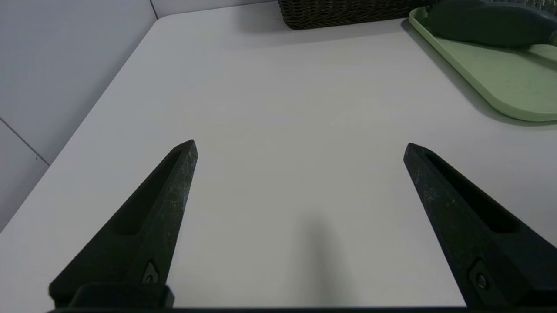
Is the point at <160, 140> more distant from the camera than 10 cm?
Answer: Yes.
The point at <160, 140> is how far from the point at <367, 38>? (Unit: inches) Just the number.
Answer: 12.0
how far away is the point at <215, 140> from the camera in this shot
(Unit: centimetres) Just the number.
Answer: 27.1
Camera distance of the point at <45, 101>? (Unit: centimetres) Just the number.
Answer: 29.5
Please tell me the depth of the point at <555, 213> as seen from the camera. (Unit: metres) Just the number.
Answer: 0.180
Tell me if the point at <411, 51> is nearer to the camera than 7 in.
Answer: No.
